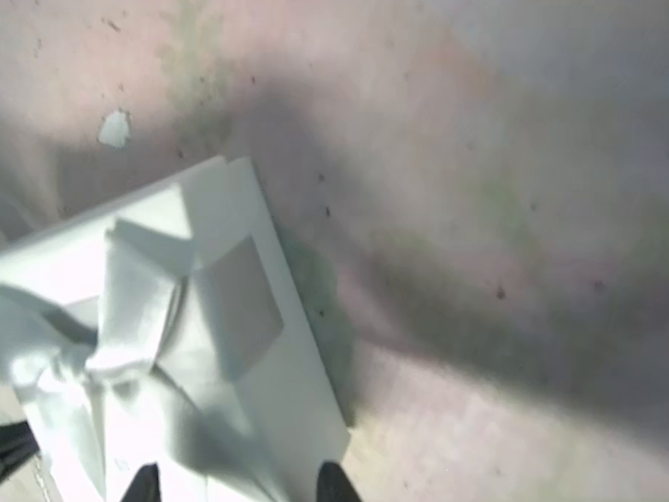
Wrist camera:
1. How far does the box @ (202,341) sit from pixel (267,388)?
~18mm
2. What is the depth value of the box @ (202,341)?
The box @ (202,341) sits about 92mm away.
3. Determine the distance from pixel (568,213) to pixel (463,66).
Around 32mm, point to point.
